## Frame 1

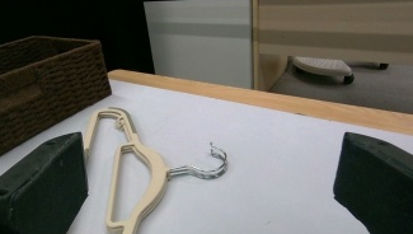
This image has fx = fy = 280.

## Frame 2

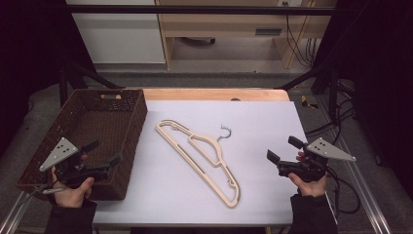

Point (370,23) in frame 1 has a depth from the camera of 127 cm.
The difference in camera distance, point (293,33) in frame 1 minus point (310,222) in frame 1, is 117 cm.
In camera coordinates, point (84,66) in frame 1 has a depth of 53 cm.
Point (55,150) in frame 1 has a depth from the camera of 8 cm.
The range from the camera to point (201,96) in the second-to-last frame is 55 cm.
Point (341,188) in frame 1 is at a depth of 10 cm.
